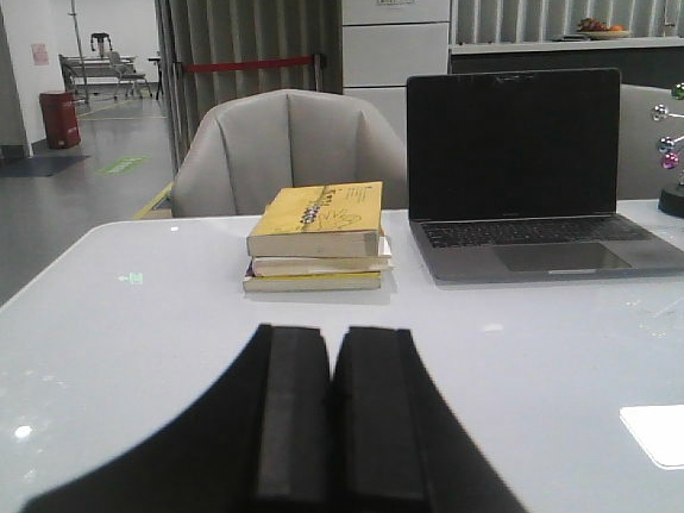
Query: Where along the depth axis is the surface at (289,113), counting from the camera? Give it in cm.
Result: 121.1 centimeters
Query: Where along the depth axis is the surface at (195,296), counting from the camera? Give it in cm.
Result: 65.0 centimeters
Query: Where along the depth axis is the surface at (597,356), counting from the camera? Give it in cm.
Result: 50.9 centimeters
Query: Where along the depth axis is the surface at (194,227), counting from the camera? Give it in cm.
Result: 87.8 centimeters
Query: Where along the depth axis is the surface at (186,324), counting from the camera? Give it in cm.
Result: 59.0 centimeters
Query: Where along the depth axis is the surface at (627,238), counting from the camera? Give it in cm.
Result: 75.5 centimeters
